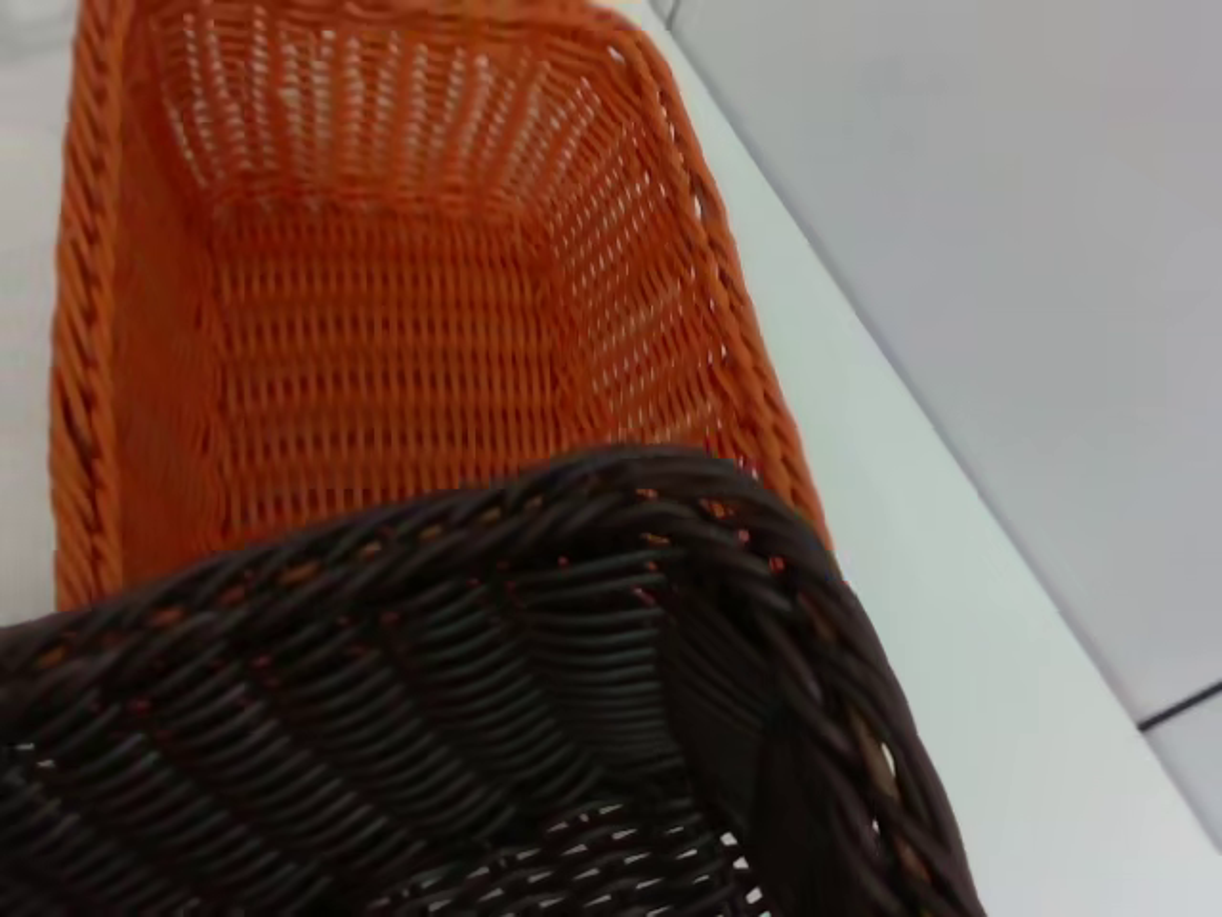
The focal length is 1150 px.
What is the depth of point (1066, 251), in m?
0.445
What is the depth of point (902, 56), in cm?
49.2
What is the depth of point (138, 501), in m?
0.301
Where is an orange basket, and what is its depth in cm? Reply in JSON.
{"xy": [384, 287], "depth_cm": 43.8}
